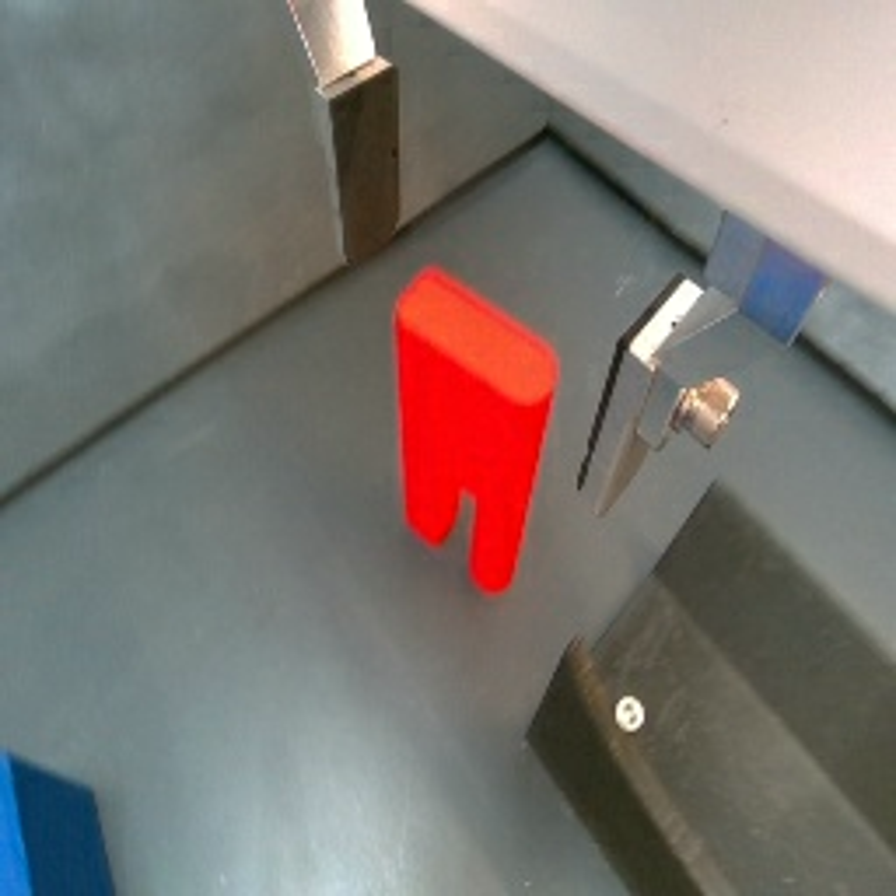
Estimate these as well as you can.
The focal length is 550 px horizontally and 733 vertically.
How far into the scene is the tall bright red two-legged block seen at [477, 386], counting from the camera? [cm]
16.3 centimetres

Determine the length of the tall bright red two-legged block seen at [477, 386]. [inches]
4.0 inches

